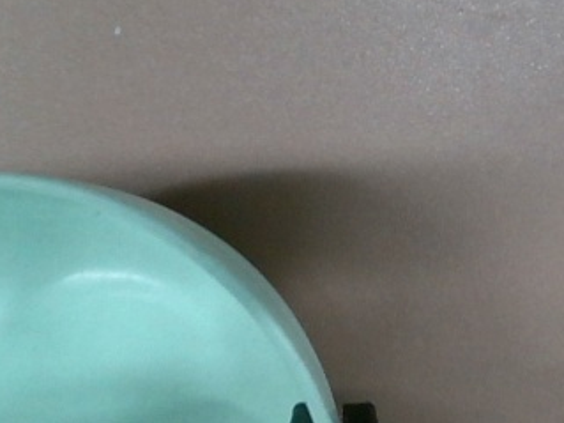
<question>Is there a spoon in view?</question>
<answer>No, there isn't.</answer>
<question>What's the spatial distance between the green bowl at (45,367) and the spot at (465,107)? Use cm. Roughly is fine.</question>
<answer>13 cm</answer>
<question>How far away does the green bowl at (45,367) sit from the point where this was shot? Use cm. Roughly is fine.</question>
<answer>19 cm</answer>
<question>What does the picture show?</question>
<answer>A mint-green bowl, partly in view, sits on a plain brownish surface with a dark shadow beside it and two dark gripper tips at the bottom edge.</answer>
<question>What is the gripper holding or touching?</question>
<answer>The gripper's dark fingertips are at the rim of a mint-green bowl, but it's unclear whether they are touching it.</answer>
